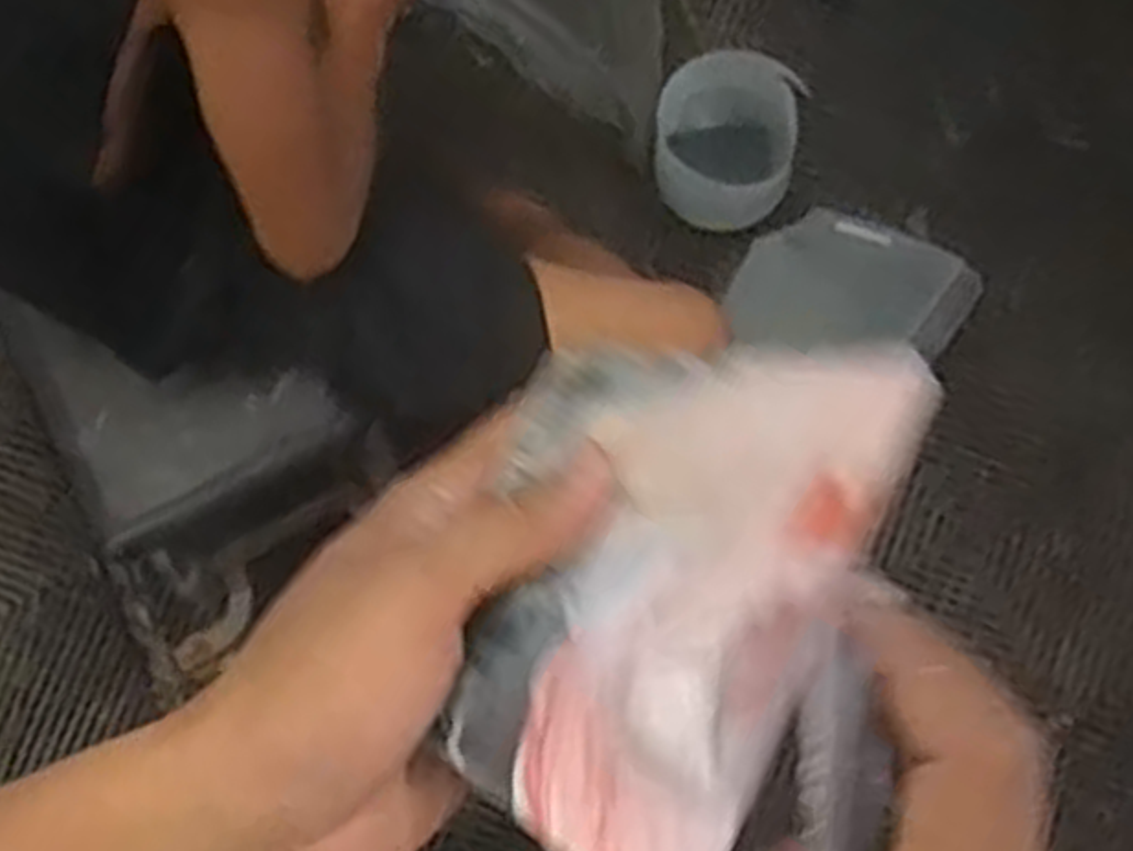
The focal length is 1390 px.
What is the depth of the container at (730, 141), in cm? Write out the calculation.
Edge pixels: (730, 49), (730, 233)
Real span ≈ 19.8 cm
Span in the image = 233 − 49 = 184 px
Depth = focal length × real span ÷ span in the image = 1390 × 19.8 ÷ 184 = 149.6 cm
